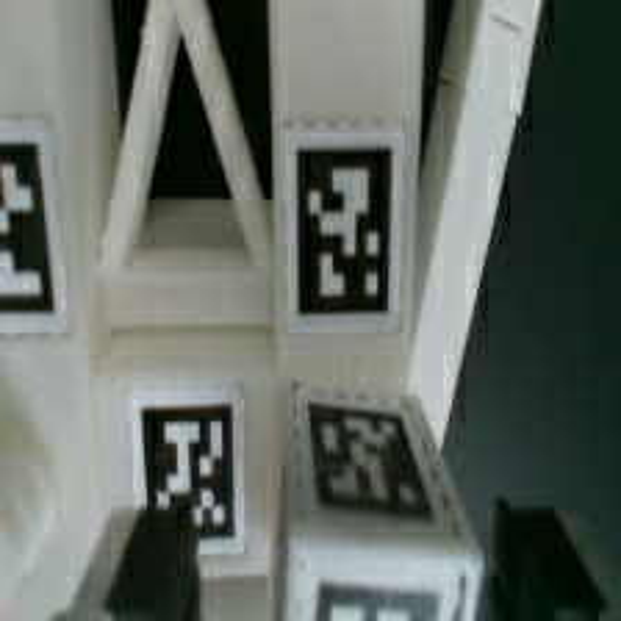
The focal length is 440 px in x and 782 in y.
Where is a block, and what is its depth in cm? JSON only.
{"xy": [375, 528], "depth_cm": 7.3}
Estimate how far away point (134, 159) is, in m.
0.099
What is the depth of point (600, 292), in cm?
19.2
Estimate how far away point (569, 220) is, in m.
0.186
